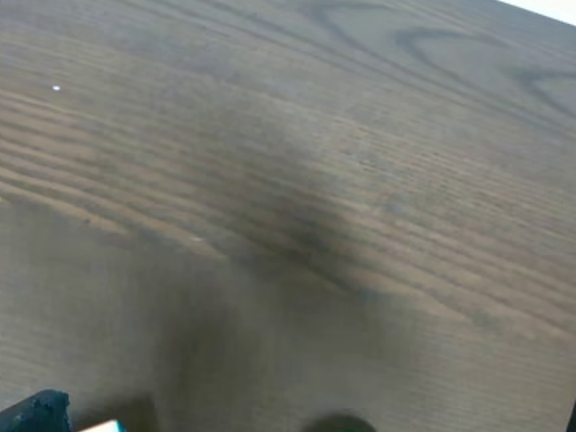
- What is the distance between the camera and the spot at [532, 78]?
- ~0.462 m
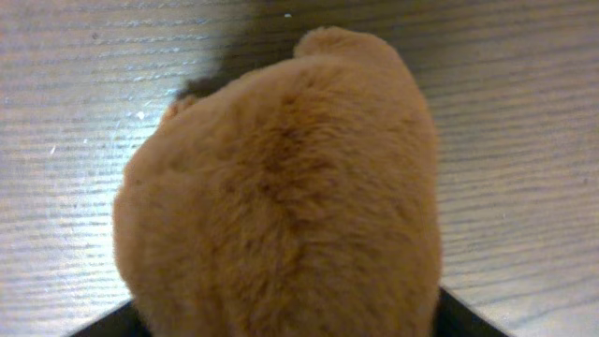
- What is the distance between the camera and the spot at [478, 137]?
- ~0.123 m
